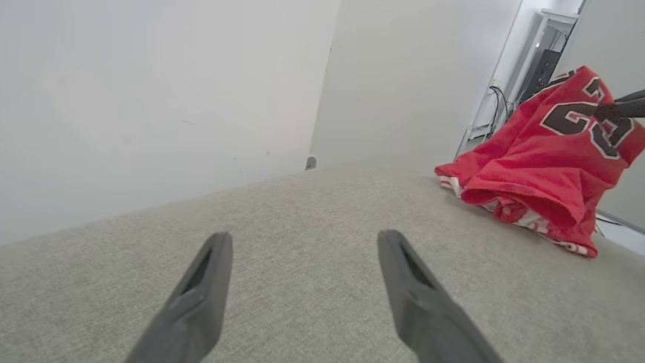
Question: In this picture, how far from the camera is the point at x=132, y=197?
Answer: Approximately 427 mm.

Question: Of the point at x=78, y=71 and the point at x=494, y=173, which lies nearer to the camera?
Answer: The point at x=78, y=71.

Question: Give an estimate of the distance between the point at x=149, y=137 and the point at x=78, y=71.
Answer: Approximately 105 mm.

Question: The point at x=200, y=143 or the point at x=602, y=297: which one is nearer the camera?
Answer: The point at x=602, y=297.

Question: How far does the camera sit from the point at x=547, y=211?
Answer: Approximately 377 mm.

